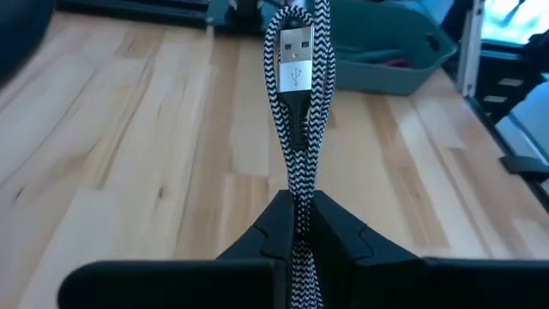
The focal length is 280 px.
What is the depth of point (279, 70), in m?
0.094
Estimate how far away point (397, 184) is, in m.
0.309
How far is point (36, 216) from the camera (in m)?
0.232
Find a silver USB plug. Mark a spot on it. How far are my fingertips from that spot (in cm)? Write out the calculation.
Where the fingertips would meet: at (302, 205), depth ≈ 11.0 cm
Silver USB plug: at (296, 38), depth ≈ 9.2 cm
Ahead = object depth - fingertip depth = 9.2 - 11.0 = -1.8 cm
Right of the fingertips ≈ -0.3 cm
Down from the fingertips ≈ -5.9 cm
Straight-line distance = sqrt(ahead^2 + right^2 + down^2) = sqrt((-1.8)^2 + (-0.3)^2 + (-5.9)^2) = 6.2 cm
